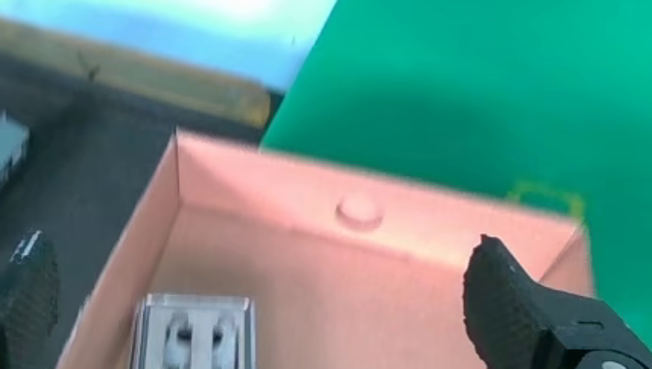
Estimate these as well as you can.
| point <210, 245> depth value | 31.9 cm |
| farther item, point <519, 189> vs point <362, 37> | point <362, 37> |
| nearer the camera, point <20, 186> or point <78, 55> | point <20, 186> |
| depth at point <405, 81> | 41.4 cm |
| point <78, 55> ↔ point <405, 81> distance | 26.3 cm |
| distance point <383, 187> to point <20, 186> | 23.8 cm |
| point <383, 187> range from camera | 30.0 cm |
